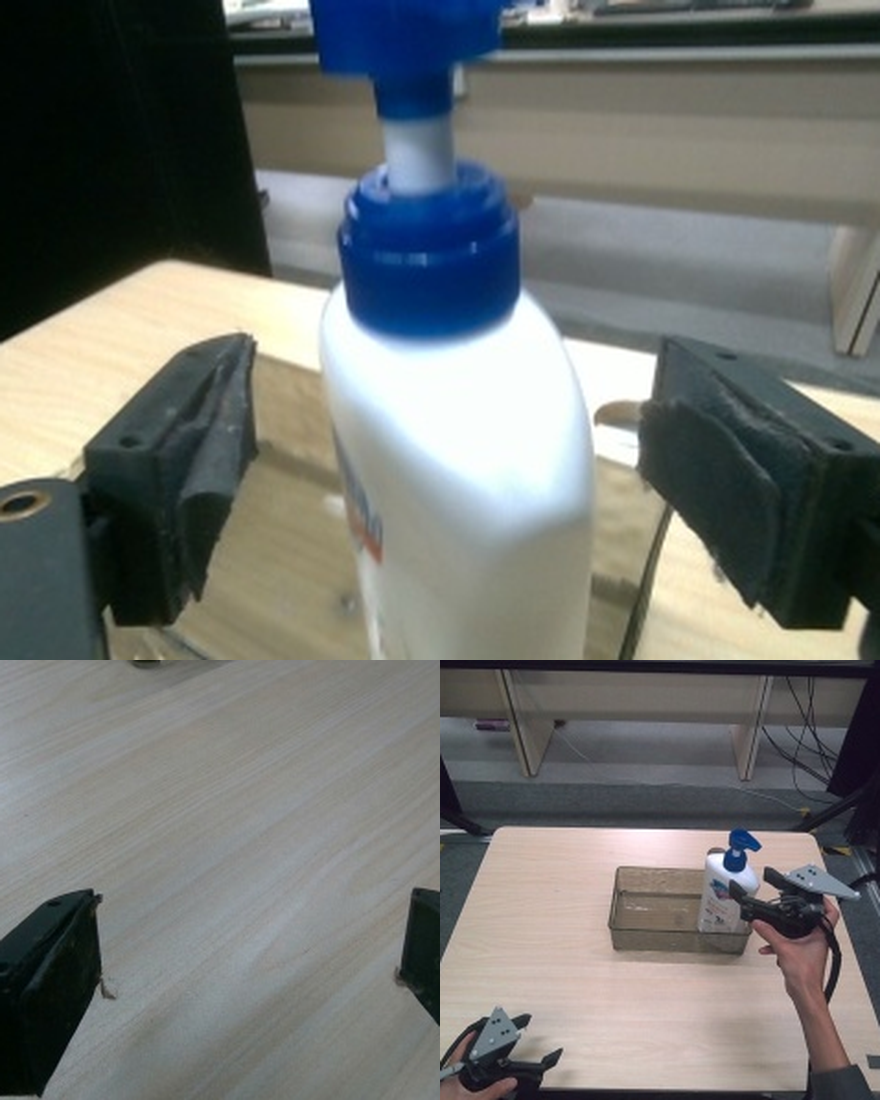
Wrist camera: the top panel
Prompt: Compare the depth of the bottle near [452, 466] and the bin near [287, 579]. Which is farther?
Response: The bin.

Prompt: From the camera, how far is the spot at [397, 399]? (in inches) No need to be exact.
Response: 4 inches.

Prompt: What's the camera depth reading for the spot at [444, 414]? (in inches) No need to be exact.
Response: 4 inches.

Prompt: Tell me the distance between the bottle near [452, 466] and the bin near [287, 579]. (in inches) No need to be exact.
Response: 10 inches.

